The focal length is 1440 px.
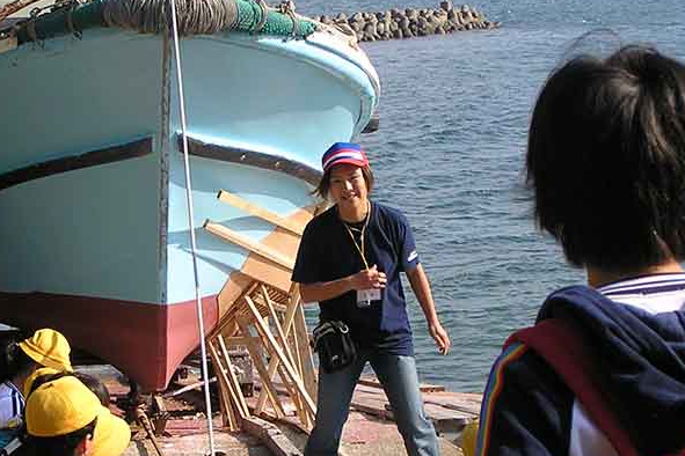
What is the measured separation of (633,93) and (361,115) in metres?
7.67

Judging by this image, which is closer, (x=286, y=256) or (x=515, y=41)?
(x=286, y=256)

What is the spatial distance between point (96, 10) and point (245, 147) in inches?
48.0

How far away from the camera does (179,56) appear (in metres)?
7.98

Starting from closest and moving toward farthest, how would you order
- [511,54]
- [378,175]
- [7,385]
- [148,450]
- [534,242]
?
[7,385] → [148,450] → [534,242] → [378,175] → [511,54]

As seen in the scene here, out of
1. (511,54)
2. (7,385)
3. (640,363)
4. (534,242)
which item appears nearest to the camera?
(640,363)

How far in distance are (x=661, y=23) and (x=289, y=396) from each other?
73341 mm

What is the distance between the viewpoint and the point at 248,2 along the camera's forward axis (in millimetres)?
8111

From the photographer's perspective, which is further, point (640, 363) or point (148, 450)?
point (148, 450)

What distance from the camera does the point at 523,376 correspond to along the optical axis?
185 centimetres

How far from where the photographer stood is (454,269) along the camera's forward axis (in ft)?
59.4

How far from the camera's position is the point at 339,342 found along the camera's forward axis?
600cm

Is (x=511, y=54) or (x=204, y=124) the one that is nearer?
(x=204, y=124)

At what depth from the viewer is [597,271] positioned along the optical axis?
2008 mm

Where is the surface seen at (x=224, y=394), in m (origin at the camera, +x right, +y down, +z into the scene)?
(-0.73, 1.03, 8.91)

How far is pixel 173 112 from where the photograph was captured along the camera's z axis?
8.07m

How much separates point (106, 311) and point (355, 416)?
1693mm

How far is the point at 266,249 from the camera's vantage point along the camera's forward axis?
8.77 metres

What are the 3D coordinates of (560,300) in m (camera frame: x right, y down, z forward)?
(0.28, 0.09, 1.87)

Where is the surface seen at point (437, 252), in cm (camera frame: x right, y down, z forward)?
(126, 33, 1914)

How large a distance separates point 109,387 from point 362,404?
7.05 feet

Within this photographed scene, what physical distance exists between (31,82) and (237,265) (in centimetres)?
162

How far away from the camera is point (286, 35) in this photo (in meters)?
8.36
